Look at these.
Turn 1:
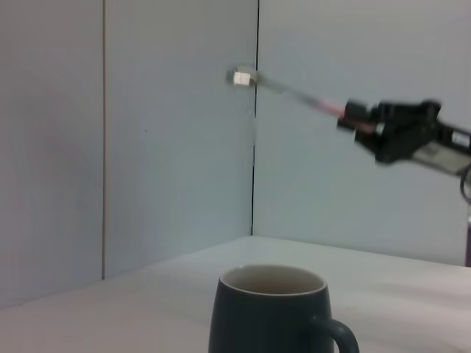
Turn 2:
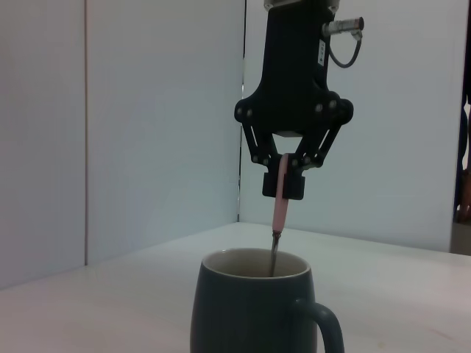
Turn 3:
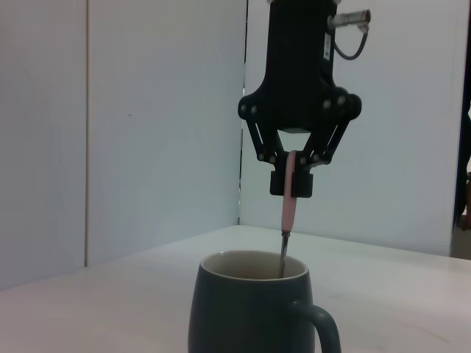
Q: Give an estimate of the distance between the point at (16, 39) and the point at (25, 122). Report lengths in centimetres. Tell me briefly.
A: Close to 9.3 centimeters.
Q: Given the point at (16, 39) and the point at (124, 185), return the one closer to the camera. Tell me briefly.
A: The point at (16, 39), it seems.
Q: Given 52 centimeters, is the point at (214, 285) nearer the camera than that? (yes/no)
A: yes
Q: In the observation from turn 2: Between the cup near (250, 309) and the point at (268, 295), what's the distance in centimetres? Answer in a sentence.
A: That's roughly 1.5 centimeters.
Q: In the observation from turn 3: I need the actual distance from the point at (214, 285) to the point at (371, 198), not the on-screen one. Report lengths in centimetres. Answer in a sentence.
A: The distance is about 60.4 centimeters.
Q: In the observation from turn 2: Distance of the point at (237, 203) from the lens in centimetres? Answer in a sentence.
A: The depth is 97.0 centimeters.
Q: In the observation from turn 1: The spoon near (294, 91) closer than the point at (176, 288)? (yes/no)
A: no
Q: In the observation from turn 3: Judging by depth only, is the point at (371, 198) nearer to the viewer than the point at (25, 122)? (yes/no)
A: no
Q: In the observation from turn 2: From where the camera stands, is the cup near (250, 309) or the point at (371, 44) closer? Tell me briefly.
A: Closer: the cup near (250, 309)
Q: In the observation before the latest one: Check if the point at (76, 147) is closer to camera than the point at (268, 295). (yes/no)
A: no
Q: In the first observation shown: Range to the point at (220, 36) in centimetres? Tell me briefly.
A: Roughly 83.8 centimeters.
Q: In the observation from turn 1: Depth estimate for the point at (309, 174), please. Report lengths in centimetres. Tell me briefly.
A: Somewhere near 91.2 centimeters.
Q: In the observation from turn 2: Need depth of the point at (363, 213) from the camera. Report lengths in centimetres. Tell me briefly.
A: Estimated at 84.3 centimeters.
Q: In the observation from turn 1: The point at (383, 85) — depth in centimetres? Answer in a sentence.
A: The camera is 82.9 centimeters from the point at (383, 85).
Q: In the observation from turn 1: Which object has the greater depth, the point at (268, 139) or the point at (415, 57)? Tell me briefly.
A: the point at (268, 139)
